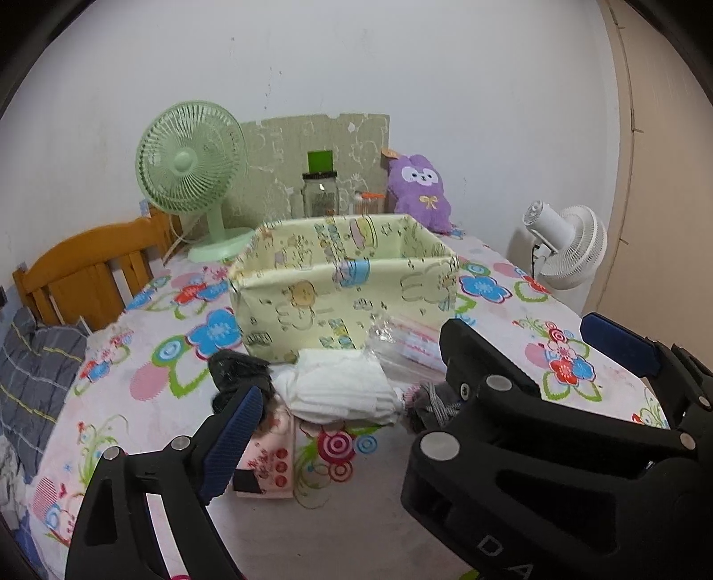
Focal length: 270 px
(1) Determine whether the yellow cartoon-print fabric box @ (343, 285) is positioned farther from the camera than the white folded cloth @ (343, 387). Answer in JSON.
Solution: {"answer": true}
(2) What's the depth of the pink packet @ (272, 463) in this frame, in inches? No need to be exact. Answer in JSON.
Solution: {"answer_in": 6}
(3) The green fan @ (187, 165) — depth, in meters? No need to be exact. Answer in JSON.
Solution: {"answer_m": 0.34}
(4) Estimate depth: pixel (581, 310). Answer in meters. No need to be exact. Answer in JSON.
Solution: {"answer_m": 1.05}
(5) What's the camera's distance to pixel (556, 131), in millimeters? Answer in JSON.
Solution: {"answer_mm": 607}
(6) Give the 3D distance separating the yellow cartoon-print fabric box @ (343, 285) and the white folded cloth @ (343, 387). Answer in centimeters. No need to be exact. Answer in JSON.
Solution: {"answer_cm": 8}
